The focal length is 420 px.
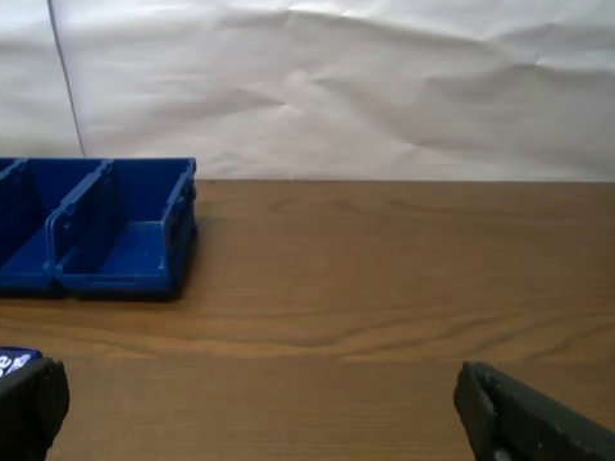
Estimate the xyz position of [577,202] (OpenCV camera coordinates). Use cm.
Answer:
(35.7, -3.7, 59.5)

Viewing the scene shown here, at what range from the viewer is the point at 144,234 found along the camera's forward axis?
459 millimetres

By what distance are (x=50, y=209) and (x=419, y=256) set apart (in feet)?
1.388

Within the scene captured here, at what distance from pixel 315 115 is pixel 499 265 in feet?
0.941

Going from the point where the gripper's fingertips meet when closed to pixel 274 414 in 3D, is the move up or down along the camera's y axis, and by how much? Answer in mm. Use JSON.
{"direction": "down", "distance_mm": 92}

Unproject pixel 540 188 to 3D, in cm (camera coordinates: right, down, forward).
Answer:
(32.9, -5.9, 63.2)

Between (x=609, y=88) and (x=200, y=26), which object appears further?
(x=609, y=88)

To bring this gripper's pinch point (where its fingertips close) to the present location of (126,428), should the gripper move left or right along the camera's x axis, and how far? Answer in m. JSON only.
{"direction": "left", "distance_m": 0.108}

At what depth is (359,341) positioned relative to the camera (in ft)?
1.127

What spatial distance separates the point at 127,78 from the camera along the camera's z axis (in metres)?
0.520

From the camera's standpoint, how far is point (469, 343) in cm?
35.0

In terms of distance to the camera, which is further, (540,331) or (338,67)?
(338,67)

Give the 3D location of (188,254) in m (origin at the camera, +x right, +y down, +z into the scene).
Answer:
(-0.127, 0.025, 0.437)

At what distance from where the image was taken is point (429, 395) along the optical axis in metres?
0.302

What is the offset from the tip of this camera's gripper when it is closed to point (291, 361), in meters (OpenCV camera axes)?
(-0.003, 0.069, 0.221)

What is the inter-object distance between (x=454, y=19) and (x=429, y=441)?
469 millimetres

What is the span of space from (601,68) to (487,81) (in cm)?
14.1

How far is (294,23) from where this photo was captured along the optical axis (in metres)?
0.505

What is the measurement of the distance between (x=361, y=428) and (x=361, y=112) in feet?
1.338

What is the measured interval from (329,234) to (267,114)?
0.190 meters

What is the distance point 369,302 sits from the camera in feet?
1.269

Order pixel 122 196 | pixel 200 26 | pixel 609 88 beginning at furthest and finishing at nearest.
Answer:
1. pixel 609 88
2. pixel 200 26
3. pixel 122 196

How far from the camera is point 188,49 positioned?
509mm

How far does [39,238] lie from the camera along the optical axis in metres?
0.439

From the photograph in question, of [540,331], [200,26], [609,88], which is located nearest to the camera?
[540,331]

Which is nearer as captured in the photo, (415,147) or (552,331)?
(552,331)

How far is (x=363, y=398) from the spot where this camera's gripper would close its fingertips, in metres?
0.220
